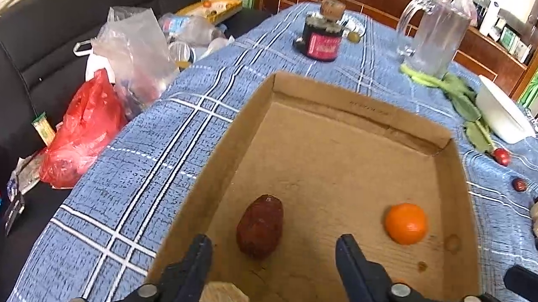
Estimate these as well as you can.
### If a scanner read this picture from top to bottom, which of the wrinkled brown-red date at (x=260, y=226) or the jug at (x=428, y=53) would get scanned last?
the wrinkled brown-red date

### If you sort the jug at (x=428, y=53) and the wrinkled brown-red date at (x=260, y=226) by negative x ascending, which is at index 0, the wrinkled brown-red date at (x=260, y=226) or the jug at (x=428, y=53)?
the jug

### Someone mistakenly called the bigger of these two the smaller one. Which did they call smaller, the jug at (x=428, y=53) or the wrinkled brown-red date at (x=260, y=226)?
the jug

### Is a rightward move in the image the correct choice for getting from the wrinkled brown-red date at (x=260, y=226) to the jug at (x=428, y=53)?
yes

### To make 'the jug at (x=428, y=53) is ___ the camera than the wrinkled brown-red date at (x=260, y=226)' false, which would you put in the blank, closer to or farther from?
closer to

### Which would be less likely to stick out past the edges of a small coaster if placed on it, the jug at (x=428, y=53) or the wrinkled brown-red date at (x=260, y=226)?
the wrinkled brown-red date

